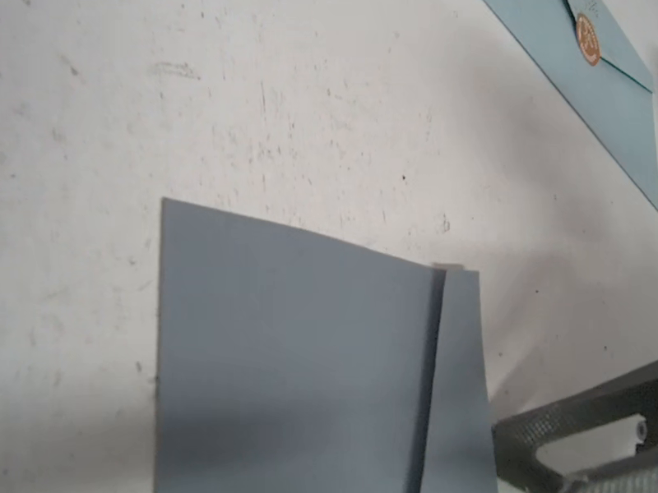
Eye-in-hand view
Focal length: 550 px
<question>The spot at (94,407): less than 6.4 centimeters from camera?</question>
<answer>No.</answer>
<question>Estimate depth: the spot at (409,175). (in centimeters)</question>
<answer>18.6</answer>
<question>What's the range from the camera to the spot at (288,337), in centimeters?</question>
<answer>13.4</answer>
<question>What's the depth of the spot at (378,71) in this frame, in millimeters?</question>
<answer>188</answer>
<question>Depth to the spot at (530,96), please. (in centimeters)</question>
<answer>26.9</answer>
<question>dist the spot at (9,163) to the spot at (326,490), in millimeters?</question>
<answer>94</answer>
